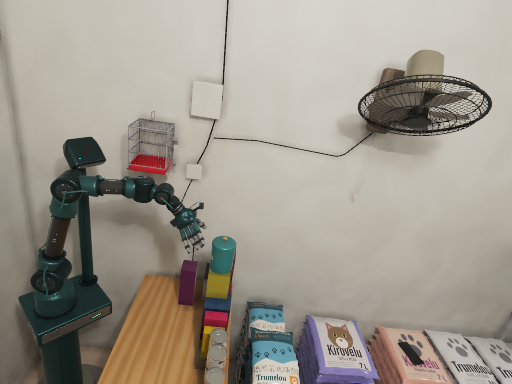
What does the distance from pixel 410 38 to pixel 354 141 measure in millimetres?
515

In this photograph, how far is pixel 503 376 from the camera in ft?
6.156

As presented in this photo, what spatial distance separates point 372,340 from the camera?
2.155 meters

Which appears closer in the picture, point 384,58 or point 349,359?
point 384,58

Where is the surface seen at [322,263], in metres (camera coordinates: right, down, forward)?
(0.412, 0.442, 1.926)

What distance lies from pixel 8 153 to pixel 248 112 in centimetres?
117.3

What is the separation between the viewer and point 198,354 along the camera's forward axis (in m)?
1.393

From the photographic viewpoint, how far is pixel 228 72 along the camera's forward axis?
4.753 ft

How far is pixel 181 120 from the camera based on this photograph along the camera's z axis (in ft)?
5.031

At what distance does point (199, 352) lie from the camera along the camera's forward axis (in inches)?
55.24

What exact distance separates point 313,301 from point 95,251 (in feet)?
4.572

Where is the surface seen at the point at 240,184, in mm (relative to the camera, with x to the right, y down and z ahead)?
(-84, -41, 1686)

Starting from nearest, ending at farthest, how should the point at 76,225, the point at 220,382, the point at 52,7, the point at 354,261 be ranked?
1. the point at 220,382
2. the point at 52,7
3. the point at 76,225
4. the point at 354,261

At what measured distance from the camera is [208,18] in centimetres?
135.5

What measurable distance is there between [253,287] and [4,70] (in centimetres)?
171.1

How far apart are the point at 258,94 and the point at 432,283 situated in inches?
64.64

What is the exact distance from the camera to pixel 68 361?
156.3 cm

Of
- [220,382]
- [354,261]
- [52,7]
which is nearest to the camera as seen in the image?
[220,382]

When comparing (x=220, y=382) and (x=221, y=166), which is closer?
(x=220, y=382)

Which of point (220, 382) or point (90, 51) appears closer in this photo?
point (220, 382)

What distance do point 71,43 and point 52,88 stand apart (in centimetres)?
23.2

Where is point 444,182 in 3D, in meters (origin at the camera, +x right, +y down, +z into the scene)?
(1.043, -0.053, 1.722)

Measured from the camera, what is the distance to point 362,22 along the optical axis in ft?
4.531
